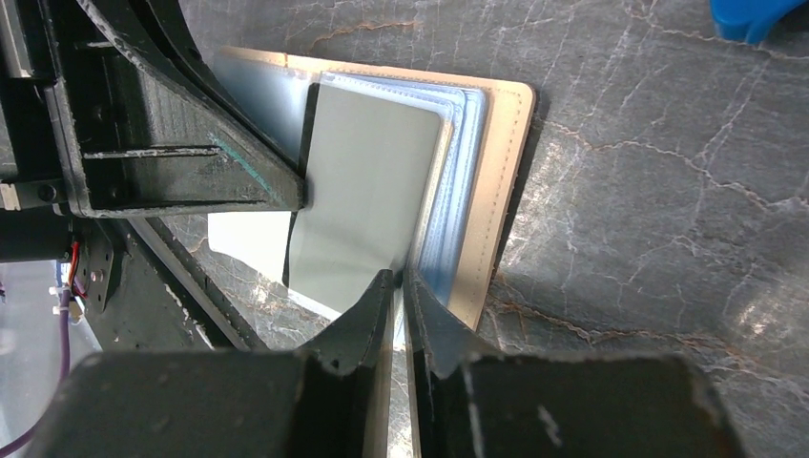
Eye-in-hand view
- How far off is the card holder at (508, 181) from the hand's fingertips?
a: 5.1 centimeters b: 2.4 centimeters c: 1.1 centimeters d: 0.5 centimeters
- a
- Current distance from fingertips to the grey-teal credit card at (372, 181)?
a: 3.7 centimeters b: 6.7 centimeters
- a
